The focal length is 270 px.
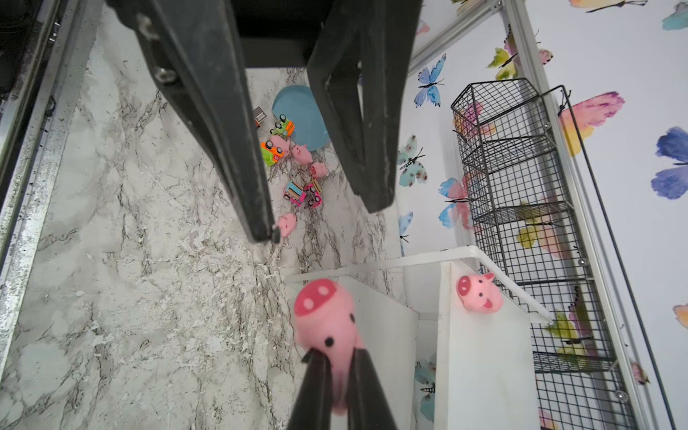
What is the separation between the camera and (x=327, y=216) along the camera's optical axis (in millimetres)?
617

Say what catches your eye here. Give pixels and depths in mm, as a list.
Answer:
- blue dish (300, 113): 622 mm
- small trucks (277, 150): 535 mm

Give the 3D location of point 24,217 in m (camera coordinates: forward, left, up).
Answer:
(0.303, 0.381, -0.002)

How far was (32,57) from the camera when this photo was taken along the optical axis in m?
0.335

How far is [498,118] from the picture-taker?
0.612 m

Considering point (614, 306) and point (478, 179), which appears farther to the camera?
point (478, 179)

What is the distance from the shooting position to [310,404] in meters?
0.070

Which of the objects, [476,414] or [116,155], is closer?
[476,414]

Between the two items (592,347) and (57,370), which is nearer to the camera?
(57,370)

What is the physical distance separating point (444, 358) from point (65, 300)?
1.406 feet

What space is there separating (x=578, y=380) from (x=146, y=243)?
707 mm

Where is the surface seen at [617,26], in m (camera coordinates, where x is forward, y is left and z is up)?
(0.499, -0.486, 0.314)

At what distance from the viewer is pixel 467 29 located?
70.5 cm

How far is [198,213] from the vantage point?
0.432 metres

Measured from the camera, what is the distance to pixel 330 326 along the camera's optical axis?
0.283ft

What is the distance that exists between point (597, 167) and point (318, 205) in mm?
518

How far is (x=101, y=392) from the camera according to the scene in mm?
314

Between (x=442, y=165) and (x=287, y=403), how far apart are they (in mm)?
612
